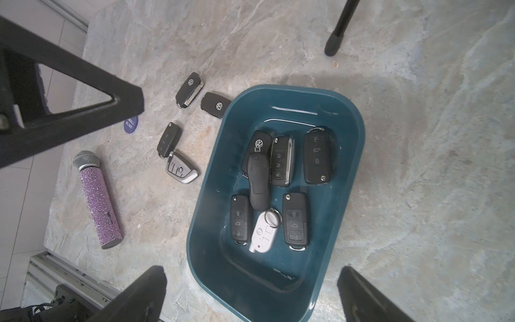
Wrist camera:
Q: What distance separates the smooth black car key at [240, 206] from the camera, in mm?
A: 267mm.
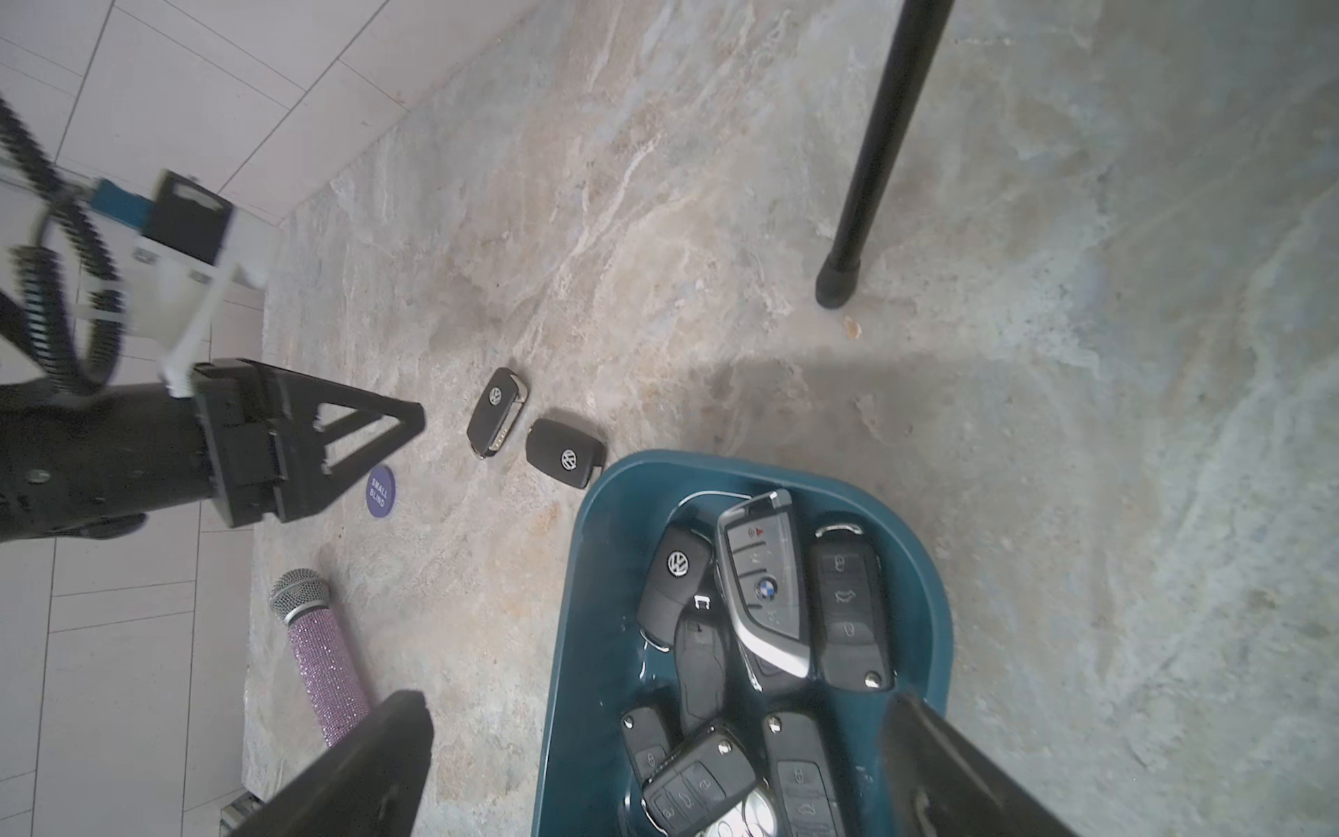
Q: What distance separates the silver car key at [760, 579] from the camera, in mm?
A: 223mm.
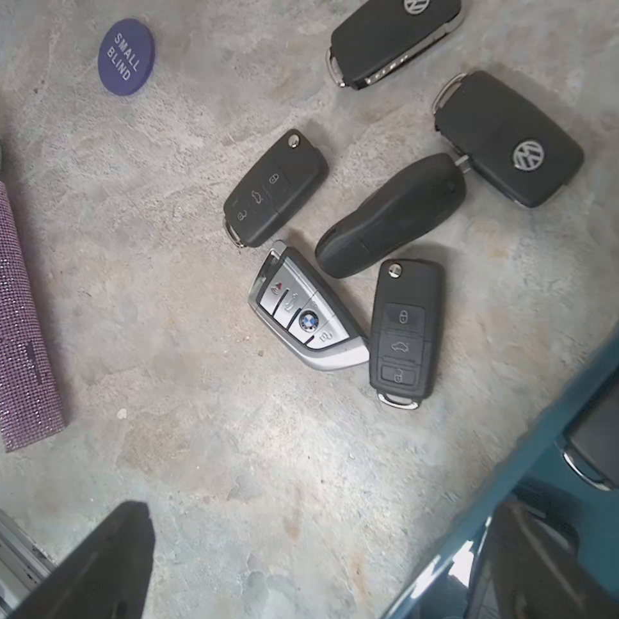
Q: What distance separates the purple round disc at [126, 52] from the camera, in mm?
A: 310mm.
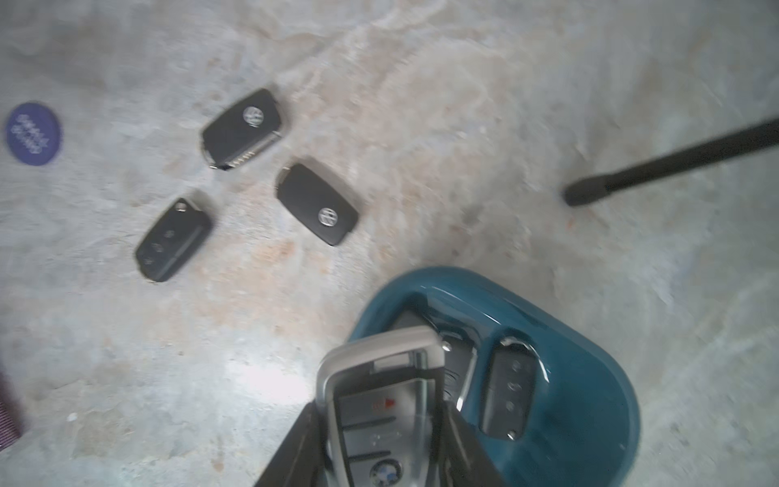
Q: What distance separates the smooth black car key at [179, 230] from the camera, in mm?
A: 217mm.
